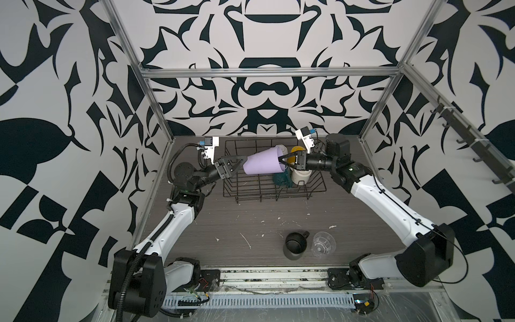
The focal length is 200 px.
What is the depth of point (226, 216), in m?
0.924
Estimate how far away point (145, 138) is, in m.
1.023
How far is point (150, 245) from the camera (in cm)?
44.5
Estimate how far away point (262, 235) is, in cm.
86.3
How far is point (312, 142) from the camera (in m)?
0.678
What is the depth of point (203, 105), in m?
1.122
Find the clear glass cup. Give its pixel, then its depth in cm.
(324, 244), 83.2 cm
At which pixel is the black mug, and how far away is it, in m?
(295, 243), 0.835 m
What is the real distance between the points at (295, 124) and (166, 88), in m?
0.733
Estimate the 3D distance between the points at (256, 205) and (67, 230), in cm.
65.5
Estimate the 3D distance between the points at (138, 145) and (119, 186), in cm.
22.9
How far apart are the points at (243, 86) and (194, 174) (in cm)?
63.2
